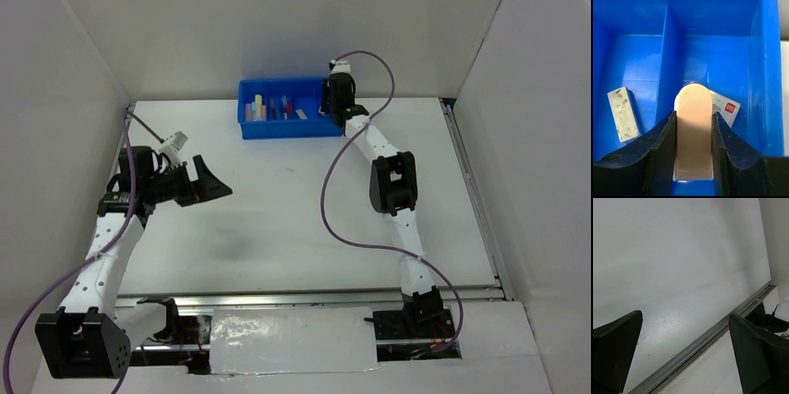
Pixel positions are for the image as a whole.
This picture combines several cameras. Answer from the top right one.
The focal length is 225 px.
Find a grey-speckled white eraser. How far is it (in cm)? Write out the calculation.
Position in the image: (624, 114)
Opposite edges: (613, 117), (633, 111)
Size in pixels = √((633 - 613)² + (117 - 111)²) = 21 px
Actual size ≈ 2.1 cm
Depth = focal length × actual size / size in pixels = 225 × 2.1 / 21 = 22.5 cm
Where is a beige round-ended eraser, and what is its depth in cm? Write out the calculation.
Position in the image: (694, 107)
Opposite edges: (693, 83), (693, 180)
Size in pixels = 180 - 83 = 97 px
Actual size ≈ 5.6 cm
Depth = focal length × actual size / size in pixels = 225 × 5.6 / 97 = 13.0 cm
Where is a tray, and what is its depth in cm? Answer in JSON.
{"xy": [769, 67], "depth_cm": 15.9}
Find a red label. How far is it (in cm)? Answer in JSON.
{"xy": [726, 109], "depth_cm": 21.4}
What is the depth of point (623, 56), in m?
0.25
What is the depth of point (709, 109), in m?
0.13
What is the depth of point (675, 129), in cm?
13.0
